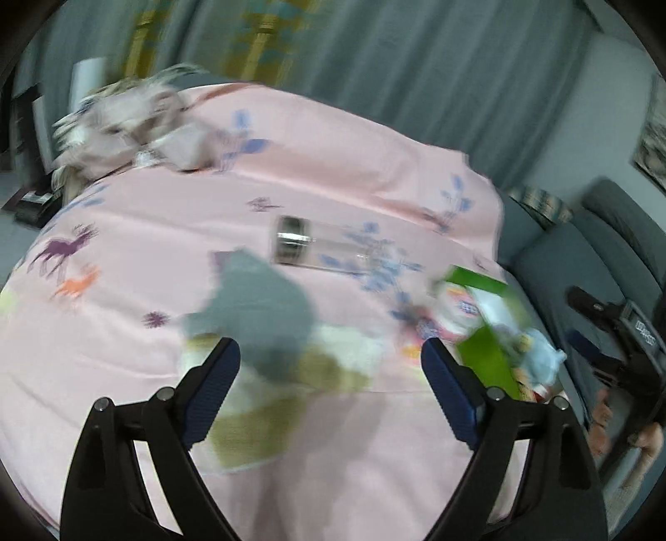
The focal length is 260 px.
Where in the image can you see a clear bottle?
[325, 246]

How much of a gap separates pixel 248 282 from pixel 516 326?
49.7 cm

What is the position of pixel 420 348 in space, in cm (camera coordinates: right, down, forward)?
(10.5, 9.1, 28.7)

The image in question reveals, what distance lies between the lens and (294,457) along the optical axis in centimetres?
17.6

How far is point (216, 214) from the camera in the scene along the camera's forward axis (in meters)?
0.371

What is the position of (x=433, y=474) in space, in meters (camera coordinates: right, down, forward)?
(0.107, 0.218, 0.194)

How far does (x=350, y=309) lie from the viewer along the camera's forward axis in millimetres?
339

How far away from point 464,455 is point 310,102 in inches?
28.64

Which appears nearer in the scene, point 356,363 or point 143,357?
point 143,357

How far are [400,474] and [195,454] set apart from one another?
0.627 feet

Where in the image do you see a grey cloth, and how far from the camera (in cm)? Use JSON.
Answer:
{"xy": [258, 308], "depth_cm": 24.2}

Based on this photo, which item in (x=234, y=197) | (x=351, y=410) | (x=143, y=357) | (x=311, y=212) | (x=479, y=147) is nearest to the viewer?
(x=143, y=357)

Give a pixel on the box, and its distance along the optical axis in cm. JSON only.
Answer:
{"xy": [479, 283], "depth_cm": 43.2}

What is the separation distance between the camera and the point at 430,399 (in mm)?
272

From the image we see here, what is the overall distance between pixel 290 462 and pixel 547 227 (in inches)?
48.85

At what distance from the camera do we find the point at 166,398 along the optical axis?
0.062 metres

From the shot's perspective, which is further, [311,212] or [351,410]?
[311,212]

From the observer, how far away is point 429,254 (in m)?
0.534

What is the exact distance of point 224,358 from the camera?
0.092 metres

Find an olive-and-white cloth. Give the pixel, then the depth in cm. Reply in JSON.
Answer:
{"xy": [316, 371], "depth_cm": 23.0}

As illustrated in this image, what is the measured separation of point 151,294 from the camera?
23.2cm
